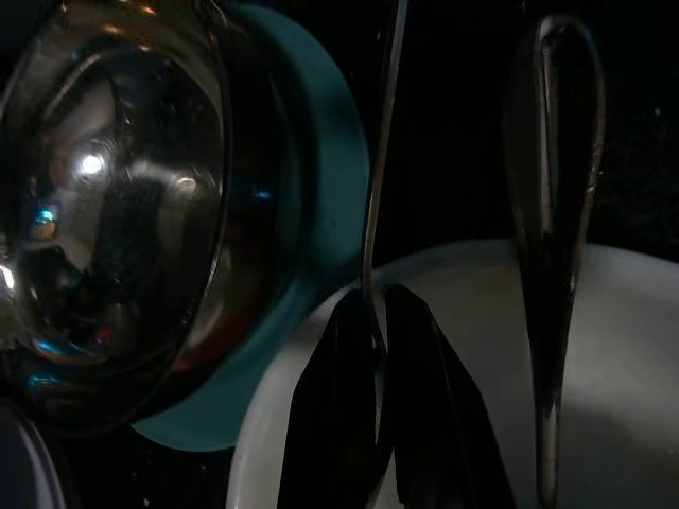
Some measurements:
**Question:** depth of the spot at pixel (123, 195) relative to the spot at pixel (657, 162), how much more
[A] 2.9 in
[B] 1.0 in
[C] 5.0 in
[D] 1.7 in
**Answer:** [A] 2.9 in

**Question:** depth of the spot at pixel (98, 50) relative to the white plate at (615, 351), how much more
[A] 3.0 in
[B] 4.7 in
**Answer:** [A] 3.0 in

**Question:** depth of the spot at pixel (37, 448) relative to the spot at pixel (189, 156), how much more
[A] 6.8 in
[B] 3.0 in
[C] 4.5 in
**Answer:** [B] 3.0 in

**Question:** depth of the spot at pixel (151, 228) relative to the spot at pixel (419, 266), how much more
[A] 1.7 in
[B] 4.1 in
[C] 2.7 in
[D] 1.1 in
**Answer:** [C] 2.7 in

**Question:** Give me the direct distance from the spot at pixel (419, 266) to the white plate at (615, 351).
[A] 1.0 in
[B] 2.0 in
**Answer:** [B] 2.0 in

**Question:** Report the point-to-point distance between the spot at pixel (189, 156) and the spot at pixel (123, 195).
[A] 0.7 in
[B] 1.6 in
**Answer:** [B] 1.6 in

**Question:** Quick check: how far is the spot at pixel (37, 448) from the spot at pixel (657, 162)?
[A] 12.5 in
[B] 8.2 in
**Answer:** [A] 12.5 in

